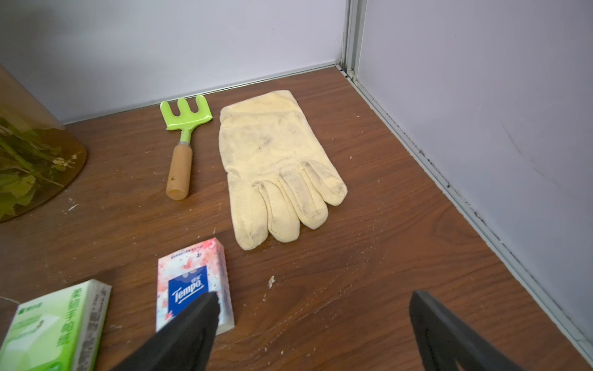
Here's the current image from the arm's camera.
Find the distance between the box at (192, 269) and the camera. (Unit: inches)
7.4 in
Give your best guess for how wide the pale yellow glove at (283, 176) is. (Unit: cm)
14.1 cm
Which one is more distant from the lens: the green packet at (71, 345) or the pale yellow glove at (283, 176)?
The pale yellow glove
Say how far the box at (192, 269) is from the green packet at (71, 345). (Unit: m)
0.094 m
